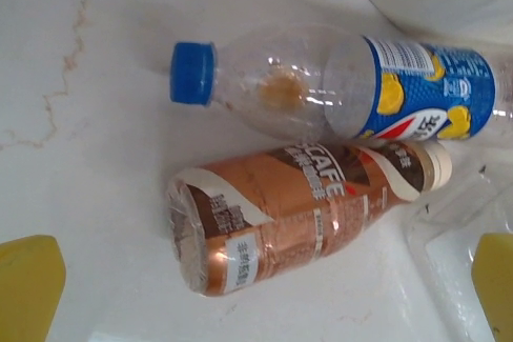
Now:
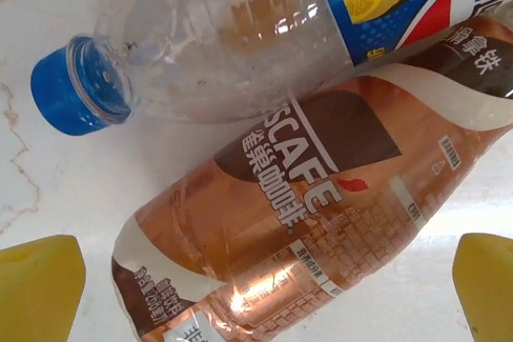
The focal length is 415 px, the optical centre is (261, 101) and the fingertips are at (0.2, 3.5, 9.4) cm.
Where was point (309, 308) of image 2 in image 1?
[302, 258]
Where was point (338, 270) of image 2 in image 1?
[328, 236]
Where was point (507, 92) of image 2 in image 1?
[409, 181]
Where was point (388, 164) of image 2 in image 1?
[365, 188]
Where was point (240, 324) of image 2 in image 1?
[270, 251]
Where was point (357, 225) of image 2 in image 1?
[346, 213]
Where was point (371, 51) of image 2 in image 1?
[369, 131]
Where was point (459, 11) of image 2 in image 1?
[409, 130]
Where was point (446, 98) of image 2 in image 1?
[389, 171]
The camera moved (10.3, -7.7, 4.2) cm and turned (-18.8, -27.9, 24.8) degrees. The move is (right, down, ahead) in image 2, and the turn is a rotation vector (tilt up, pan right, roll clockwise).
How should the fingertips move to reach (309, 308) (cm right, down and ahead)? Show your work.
In image 1: (302, 258)
Lens distortion: small
Without the rotation = (302, 258) rotated by (18.8, 27.9, -24.8) degrees = (567, 49)
Parallax in y = 49 - 308 = -259 px
Pixels from centre = 49 - 101 = -52 px
Depth = (focal length * move down - pixels from centre * move ahead) / parallax = (415 * (-7.7) - (-52) * 4.2) / (-259) = (-3195.5 - (-218.4)) / (-259) = -2977.1 / (-259) = 11.5 cm
Right of the camera = (x - centre x) * depth / focal length = (309 - 261) * 11.5 / 415 = 1.3 cm
Down from the camera = (y - centre y) * depth / focal length = (308 - 101) * 11.5 / 415 = 5.7 cm
From the fingertips = (right, down, depth) - fingertips = (1.3, 5.7, 11.5) - (0.2, 3.5, 9.4) = (1.1, 2.2, 2.1) cm
Would closing now pinch that exact spot? no
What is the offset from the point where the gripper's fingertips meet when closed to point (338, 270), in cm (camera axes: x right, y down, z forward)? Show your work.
In image 1: (328, 236)
Lens distortion: small
Without the rotation = (328, 236) rotated by (18.8, 27.9, -24.8) degrees = (596, 13)
Parallax in x = 596 - 338 = 258 px
Pixels from centre = 596 - 261 = 335 px
Depth = (focal length * move right - pixels from centre * move ahead) / parallax = (415 * 10.3 - 335 * 4.2) / 258 = (4274.5 - 1407) / 258 = 2867.5 / 258 = 11.1 cm
Right of the camera = (x - centre x) * depth / focal length = (338 - 261) * 11.1 / 415 = 2.1 cm
Down from the camera = (y - centre y) * depth / focal length = (270 - 101) * 11.1 / 415 = 4.5 cm
From the fingertips = (right, down, depth) - fingertips = (2.1, 4.5, 11.1) - (0.2, 3.5, 9.4) = (1.9, 1.0, 1.7) cm
Would closing now pinch that exact spot? maybe
